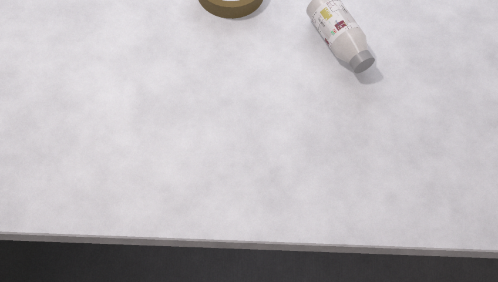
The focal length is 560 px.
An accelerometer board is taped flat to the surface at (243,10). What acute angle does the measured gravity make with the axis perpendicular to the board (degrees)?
90 degrees

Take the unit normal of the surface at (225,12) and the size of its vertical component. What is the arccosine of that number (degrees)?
90 degrees

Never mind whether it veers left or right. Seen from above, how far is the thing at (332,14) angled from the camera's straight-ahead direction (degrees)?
31 degrees

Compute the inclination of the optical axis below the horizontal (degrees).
64 degrees

